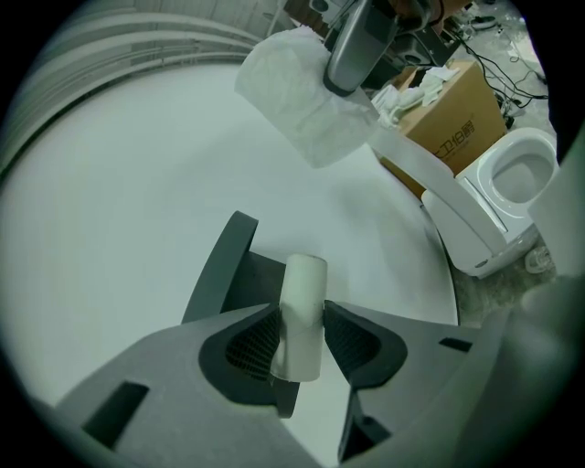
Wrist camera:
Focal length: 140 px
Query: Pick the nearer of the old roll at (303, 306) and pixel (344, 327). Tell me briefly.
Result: Out of the old roll at (303, 306) and pixel (344, 327), closest to the camera is pixel (344, 327).
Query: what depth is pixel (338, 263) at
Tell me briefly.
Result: Along the camera's viewing axis, pixel (338, 263) is 0.260 metres out.
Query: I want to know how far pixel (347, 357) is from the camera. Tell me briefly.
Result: The z-distance from the camera to pixel (347, 357) is 0.082 metres.
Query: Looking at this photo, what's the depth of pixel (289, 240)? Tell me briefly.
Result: In this image, the depth of pixel (289, 240) is roughly 0.236 metres.
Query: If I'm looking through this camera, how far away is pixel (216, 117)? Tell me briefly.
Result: Seen from the camera, pixel (216, 117) lies at a depth of 0.317 metres.
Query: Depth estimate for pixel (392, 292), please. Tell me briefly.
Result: Pixel (392, 292) is at a depth of 0.287 metres.
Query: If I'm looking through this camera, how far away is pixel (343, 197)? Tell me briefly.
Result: Along the camera's viewing axis, pixel (343, 197) is 0.360 metres out.
